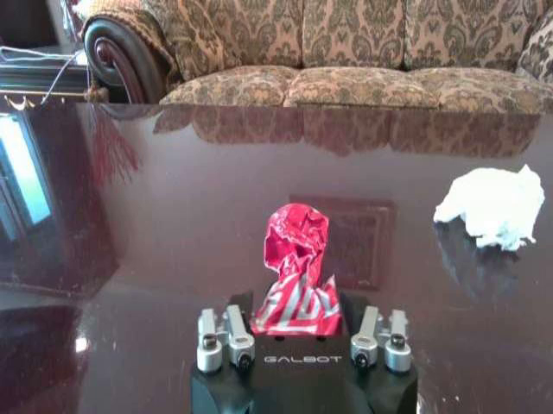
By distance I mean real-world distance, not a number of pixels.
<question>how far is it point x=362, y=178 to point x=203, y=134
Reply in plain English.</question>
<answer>Approximately 32.8 centimetres.</answer>
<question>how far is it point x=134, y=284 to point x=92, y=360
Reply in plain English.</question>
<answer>Approximately 6.8 centimetres.</answer>
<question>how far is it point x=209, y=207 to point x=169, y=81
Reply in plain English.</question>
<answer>Approximately 102.7 centimetres.</answer>
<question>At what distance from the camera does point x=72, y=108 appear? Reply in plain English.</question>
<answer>Estimated at 75.6 centimetres.</answer>
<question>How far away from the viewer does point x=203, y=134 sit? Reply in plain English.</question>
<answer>I'd estimate 57.6 centimetres.</answer>
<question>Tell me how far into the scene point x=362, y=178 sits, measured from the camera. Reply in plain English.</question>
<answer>It's about 43.2 centimetres away.</answer>
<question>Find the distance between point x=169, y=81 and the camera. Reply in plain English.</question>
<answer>Approximately 122.6 centimetres.</answer>
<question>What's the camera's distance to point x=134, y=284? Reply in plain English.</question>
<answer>26.9 centimetres.</answer>
